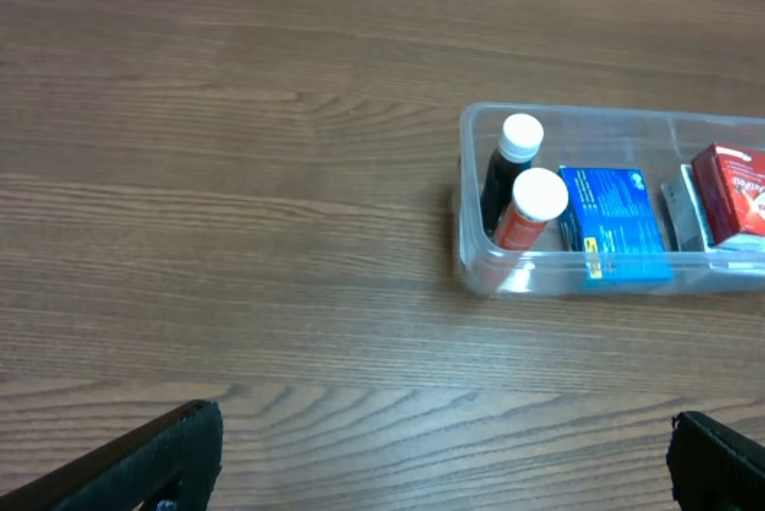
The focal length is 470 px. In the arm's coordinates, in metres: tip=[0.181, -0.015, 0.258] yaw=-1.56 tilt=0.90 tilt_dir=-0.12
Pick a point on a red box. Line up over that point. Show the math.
Red box: at (746, 203)
Where the gripper would land: (380, 464)
Error right in the picture ≈ 0.282 m
Error up in the picture ≈ 0.197 m
Picture right, in the arm's axes = (cos(yaw), sin(yaw)) = (cos(-1.56), sin(-1.56)) = (0.011, -1.000)
Picture up, in the arm's axes = (-sin(yaw), cos(yaw)) = (1.000, 0.011)
Move = error right × picture right + error up × picture up = 0.282 × (0.011, -1.000) + 0.197 × (1.000, 0.011) = (0.200, -0.280) m
New position = tip + move = (0.181, -0.015) + (0.200, -0.280) = (0.381, -0.295) m
Length of the move = √(0.200² + (-0.280)²) = 0.344 m
Lined up before the move (within 0.02 m)? 0.344 ≥ 0.02, so no
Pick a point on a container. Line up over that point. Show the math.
Container: at (613, 138)
Where the gripper would land: (380, 464)
Error right in the picture ≈ 0.178 m
Error up in the picture ≈ 0.255 m
Picture right, in the arm's axes = (cos(yaw), sin(yaw)) = (cos(-1.56), sin(-1.56)) = (0.011, -1.000)
Picture up, in the arm's axes = (-sin(yaw), cos(yaw)) = (1.000, 0.011)
Move = error right × picture right + error up × picture up = 0.178 × (0.011, -1.000) + 0.255 × (1.000, 0.011) = (0.257, -0.175) m
New position = tip + move = (0.181, -0.015) + (0.257, -0.175) = (0.438, -0.190) m
Length of the move = √(0.257² + (-0.175)²) = 0.311 m
Lined up before the move (within 0.02 m)? 0.311 ≥ 0.02, so no
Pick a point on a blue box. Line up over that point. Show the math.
Blue box: at (608, 217)
Where the gripper would land: (380, 464)
Error right in the picture ≈ 0.181 m
Error up in the picture ≈ 0.197 m
Picture right, in the arm's axes = (cos(yaw), sin(yaw)) = (cos(-1.56), sin(-1.56)) = (0.011, -1.000)
Picture up, in the arm's axes = (-sin(yaw), cos(yaw)) = (1.000, 0.011)
Move = error right × picture right + error up × picture up = 0.181 × (0.011, -1.000) + 0.197 × (1.000, 0.011) = (0.199, -0.179) m
New position = tip + move = (0.181, -0.015) + (0.199, -0.179) = (0.380, -0.194) m
Length of the move = √(0.199² + (-0.179)²) = 0.268 m
Lined up before the move (within 0.02 m)? 0.268 ≥ 0.02, so no
